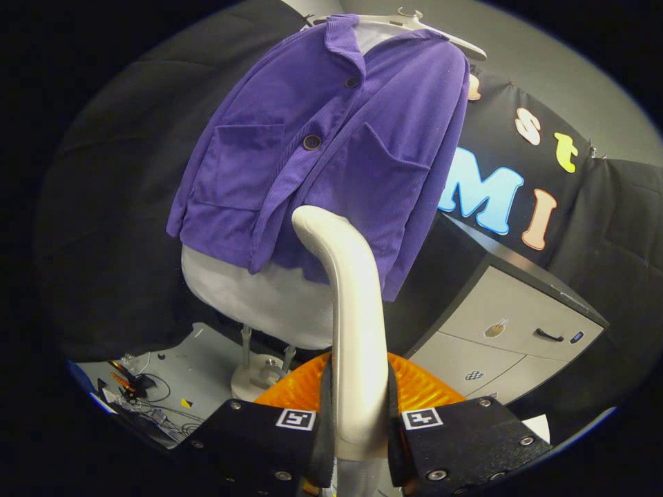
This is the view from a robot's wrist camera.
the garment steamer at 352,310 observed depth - 11.8 cm
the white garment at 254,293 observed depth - 30.2 cm
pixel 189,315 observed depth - 86.6 cm
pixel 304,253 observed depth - 25.4 cm
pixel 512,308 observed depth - 24.2 cm
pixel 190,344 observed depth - 93.5 cm
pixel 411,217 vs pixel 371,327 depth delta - 16.2 cm
